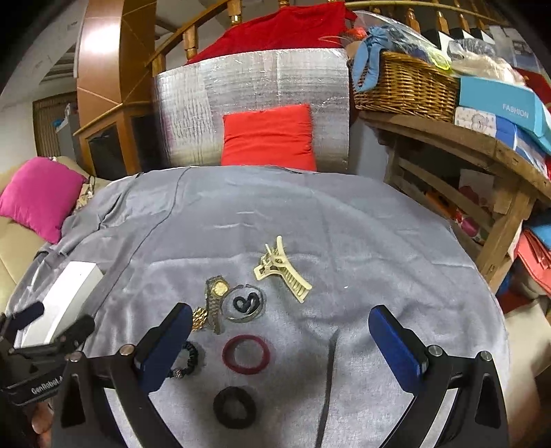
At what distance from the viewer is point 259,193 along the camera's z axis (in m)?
0.601

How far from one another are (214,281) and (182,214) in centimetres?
32.3

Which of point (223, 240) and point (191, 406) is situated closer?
point (191, 406)

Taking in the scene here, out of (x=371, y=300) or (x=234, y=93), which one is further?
(x=234, y=93)

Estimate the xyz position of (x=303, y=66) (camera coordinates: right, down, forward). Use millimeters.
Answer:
(114, -806, 715)

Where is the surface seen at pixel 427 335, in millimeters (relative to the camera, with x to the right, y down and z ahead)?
(186, 115, 199)

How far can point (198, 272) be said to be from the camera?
0.337 metres

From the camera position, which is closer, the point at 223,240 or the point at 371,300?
the point at 371,300

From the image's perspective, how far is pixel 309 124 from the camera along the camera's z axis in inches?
33.20

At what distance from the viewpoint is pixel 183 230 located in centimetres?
46.7

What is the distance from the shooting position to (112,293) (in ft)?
0.994

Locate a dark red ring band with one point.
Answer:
[246,354]

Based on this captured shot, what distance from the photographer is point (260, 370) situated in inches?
7.82

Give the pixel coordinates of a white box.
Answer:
(62, 303)

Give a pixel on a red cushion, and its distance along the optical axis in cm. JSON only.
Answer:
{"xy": [269, 137], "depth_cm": 81.8}

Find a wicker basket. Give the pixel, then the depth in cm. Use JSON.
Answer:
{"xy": [406, 86], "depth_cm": 42.1}

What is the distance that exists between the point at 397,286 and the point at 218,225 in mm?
378

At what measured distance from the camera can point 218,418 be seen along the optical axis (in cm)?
15.3

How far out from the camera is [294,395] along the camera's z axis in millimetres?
173

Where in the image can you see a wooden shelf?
(447, 137)

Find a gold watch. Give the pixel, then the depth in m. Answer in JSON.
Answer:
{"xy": [216, 296], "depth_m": 0.288}

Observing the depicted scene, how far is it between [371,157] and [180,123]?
102.4 centimetres

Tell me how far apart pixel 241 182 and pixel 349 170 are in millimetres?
635
